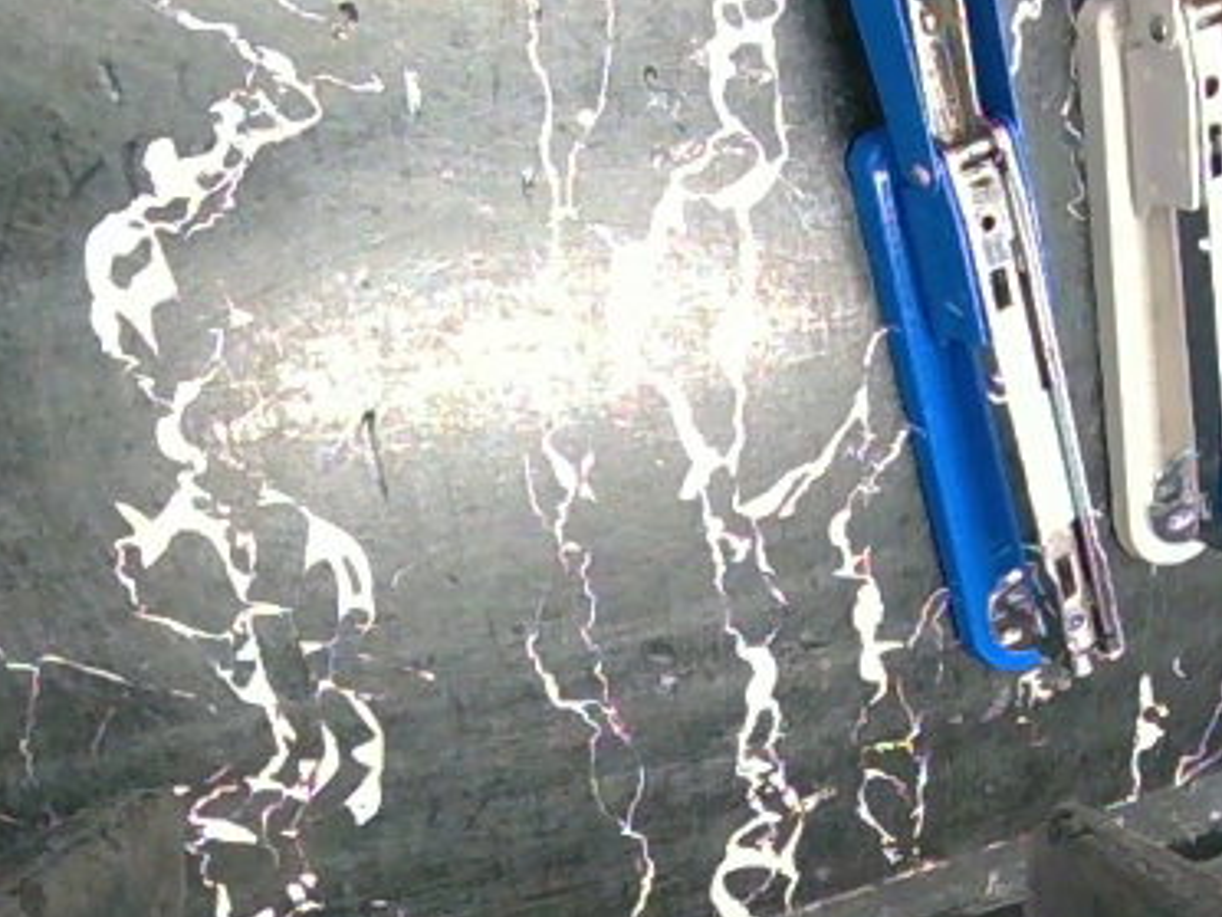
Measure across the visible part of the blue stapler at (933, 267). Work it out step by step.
Physical span ≈ 3.6 cm
Opposite edges: (876, 278), (1038, 247)
Span in pixels = √((1038 - 876)² + (278 - 247)²) = 165 px
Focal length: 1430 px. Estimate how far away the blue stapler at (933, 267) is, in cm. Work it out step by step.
Distance = focal length · physical span / span in pixels = 1430 · 3.6 / 165 = 31.2 cm
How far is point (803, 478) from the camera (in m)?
0.352
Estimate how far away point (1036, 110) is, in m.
0.334
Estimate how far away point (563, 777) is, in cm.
36.2
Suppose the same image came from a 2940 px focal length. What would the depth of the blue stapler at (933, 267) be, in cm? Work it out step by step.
Distance = focal length · physical span / span in pixels = 2940 · 3.6 / 165 = 64.1 cm
